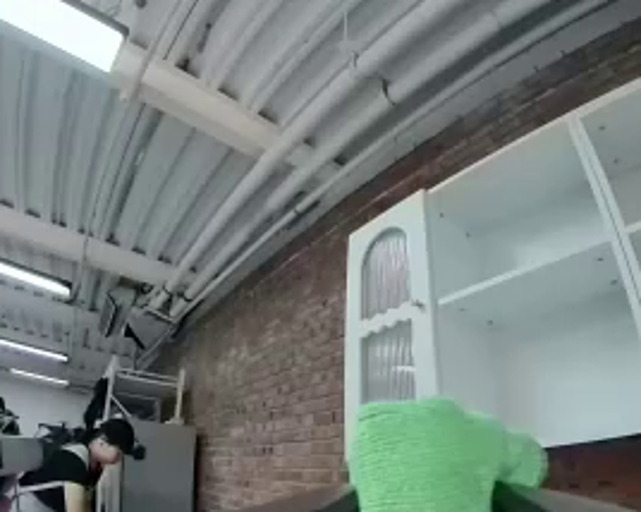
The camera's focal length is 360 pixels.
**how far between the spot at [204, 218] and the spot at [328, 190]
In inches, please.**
56.9

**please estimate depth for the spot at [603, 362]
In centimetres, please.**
59.2

